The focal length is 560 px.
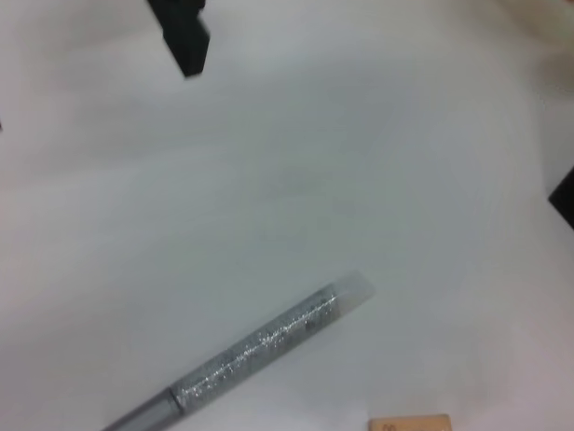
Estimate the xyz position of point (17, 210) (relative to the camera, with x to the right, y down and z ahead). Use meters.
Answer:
(-0.138, -0.003, 0.292)

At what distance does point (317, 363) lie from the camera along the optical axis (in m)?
0.252

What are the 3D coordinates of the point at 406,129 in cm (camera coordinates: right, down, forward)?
(6.7, -4.8, 31.4)

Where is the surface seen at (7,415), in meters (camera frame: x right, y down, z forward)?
(-0.119, 0.085, 0.244)

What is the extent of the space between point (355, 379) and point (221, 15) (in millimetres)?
236

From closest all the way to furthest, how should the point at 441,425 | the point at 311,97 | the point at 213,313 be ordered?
the point at 441,425 < the point at 213,313 < the point at 311,97

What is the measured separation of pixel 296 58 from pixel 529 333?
199 millimetres

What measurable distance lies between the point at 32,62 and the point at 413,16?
0.764ft

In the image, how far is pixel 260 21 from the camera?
0.354 metres

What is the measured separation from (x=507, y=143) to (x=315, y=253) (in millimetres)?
125

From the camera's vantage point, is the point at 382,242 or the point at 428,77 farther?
the point at 428,77

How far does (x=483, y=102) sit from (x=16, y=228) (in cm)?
26.0

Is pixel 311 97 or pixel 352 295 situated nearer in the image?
pixel 352 295

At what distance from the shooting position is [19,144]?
0.312 m

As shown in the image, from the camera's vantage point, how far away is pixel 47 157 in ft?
1.010

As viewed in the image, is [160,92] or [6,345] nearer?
[6,345]

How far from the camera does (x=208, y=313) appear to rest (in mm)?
264

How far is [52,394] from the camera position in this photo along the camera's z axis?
248mm

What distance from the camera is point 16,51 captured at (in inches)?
13.57

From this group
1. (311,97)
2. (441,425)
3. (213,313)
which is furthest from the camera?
(311,97)

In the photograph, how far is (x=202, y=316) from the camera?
0.865ft

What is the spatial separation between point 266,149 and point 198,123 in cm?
4.2

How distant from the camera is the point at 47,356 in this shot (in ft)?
0.840
